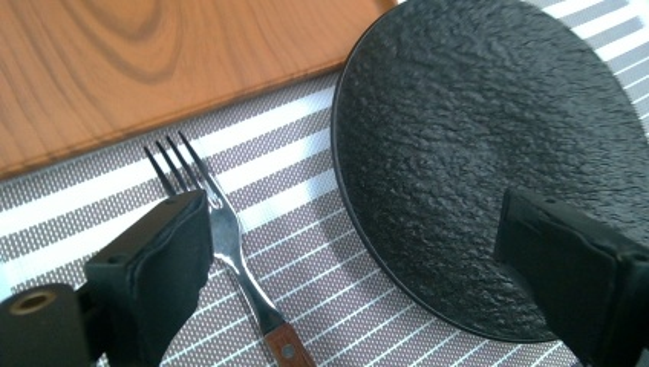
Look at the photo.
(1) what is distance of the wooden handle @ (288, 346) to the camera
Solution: 153 millimetres
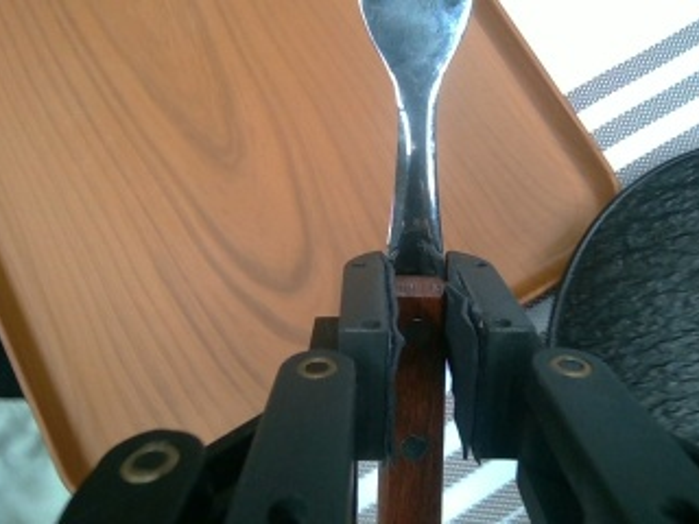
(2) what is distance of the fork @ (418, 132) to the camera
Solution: 90 millimetres
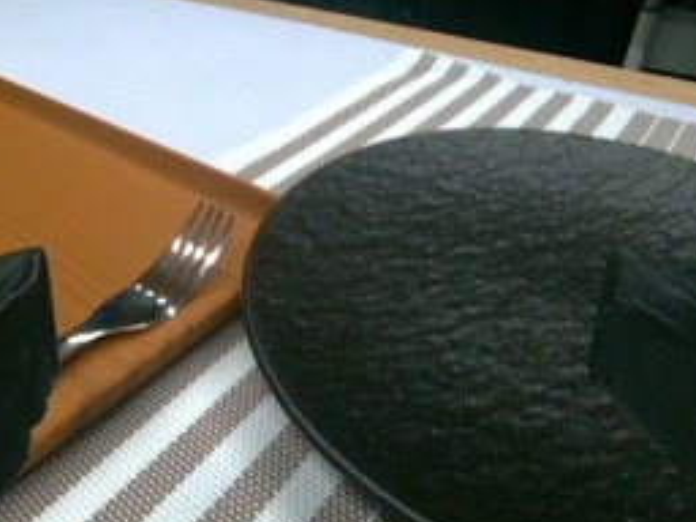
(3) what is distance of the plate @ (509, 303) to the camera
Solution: 209 millimetres
